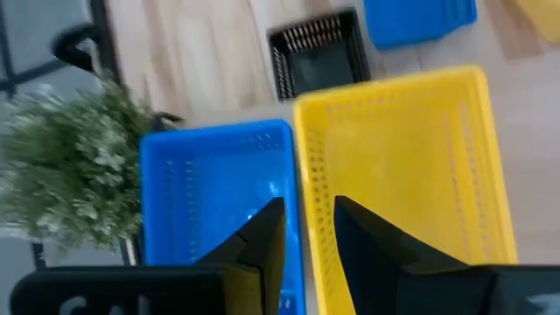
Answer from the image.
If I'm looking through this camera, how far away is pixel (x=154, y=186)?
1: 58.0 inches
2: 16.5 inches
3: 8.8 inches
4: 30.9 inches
3
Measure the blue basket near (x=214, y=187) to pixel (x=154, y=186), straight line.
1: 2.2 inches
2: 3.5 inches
1
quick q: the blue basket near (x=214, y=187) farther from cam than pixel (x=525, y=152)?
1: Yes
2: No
2
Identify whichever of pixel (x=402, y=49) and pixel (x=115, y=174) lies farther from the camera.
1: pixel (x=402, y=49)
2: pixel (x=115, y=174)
1
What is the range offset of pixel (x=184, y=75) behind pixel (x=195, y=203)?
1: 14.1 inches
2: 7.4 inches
2
